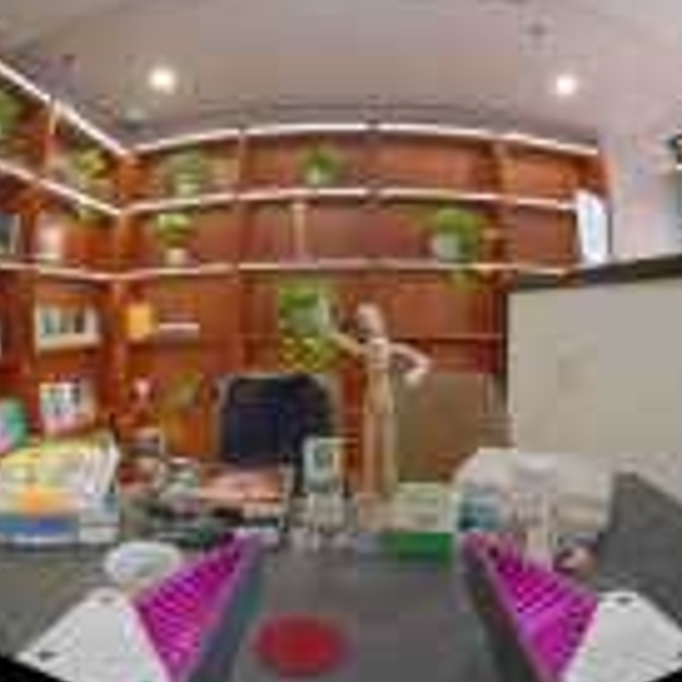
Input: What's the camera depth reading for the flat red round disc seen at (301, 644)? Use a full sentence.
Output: The camera sees the flat red round disc seen at (301, 644) at a depth of 1.1ft.
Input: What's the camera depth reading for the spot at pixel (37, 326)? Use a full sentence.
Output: The camera sees the spot at pixel (37, 326) at a depth of 6.1ft.
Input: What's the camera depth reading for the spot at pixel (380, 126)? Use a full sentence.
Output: The camera sees the spot at pixel (380, 126) at a depth of 8.2ft.
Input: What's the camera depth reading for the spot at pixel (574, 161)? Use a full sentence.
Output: The camera sees the spot at pixel (574, 161) at a depth of 8.7ft.
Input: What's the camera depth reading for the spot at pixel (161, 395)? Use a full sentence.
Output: The camera sees the spot at pixel (161, 395) at a depth of 9.3ft.
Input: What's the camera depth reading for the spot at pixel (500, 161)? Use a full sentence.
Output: The camera sees the spot at pixel (500, 161) at a depth of 8.2ft.
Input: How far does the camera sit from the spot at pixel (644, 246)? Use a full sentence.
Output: The spot at pixel (644, 246) lies at roughly 8.0ft from the camera.
